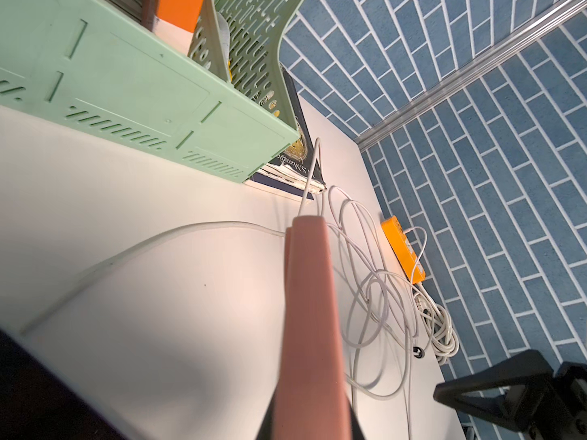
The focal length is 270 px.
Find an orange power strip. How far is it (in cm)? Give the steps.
Location: (391, 226)
Endpoints: (387, 220), (420, 281)
Size in the image = √((420 − 387)² + (281 − 220)²) = 69 px
Physical size ≈ 15.2 cm
Distance from the camera = focal length × physical size ÷ size in the image = 270 × 15.2 ÷ 69 = 59.5 cm
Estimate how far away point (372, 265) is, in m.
0.485
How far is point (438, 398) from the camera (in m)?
0.211
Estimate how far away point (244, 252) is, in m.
0.259
